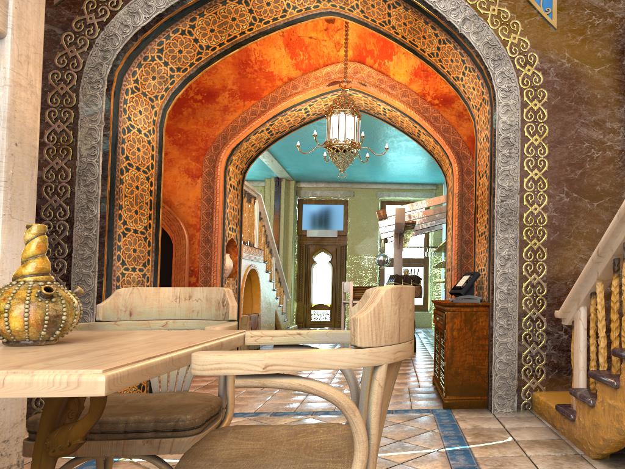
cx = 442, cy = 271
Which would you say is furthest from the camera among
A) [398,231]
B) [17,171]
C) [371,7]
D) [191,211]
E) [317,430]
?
[398,231]

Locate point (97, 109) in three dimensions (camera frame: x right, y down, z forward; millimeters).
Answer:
(-3089, -1466, 4686)

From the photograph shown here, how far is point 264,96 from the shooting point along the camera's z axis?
26.5ft

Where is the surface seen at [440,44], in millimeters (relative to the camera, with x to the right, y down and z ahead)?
(-15, -2422, 5537)

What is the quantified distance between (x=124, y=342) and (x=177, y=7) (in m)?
4.59

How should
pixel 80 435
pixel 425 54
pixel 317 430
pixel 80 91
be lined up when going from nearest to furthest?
pixel 80 435 → pixel 317 430 → pixel 80 91 → pixel 425 54

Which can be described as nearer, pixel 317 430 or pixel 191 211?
pixel 317 430

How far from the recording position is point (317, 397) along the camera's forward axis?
220 inches

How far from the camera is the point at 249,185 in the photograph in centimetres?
953

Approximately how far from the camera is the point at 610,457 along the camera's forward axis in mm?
3597

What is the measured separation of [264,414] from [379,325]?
154 inches

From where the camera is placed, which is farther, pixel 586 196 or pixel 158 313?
pixel 586 196

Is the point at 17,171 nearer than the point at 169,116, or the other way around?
the point at 17,171

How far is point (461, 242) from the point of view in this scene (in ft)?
27.1

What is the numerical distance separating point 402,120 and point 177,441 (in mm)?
7472

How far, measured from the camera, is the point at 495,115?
201 inches

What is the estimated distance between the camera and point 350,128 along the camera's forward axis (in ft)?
23.5

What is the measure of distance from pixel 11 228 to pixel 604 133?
4.76 meters

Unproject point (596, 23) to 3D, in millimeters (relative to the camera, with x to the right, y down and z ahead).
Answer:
(1558, -2503, 5244)

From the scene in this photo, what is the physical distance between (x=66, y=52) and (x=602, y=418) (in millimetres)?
5585

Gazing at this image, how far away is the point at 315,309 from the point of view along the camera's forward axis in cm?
1589

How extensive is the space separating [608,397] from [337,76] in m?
6.67

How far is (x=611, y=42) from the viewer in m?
5.25
